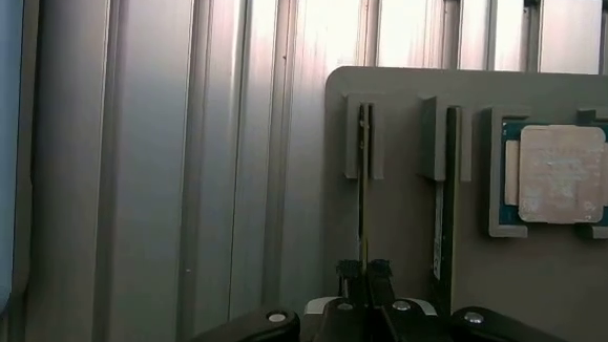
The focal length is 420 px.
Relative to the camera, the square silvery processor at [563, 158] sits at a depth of 7.2 inches.
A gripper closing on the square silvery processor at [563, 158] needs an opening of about 1.6 inches.
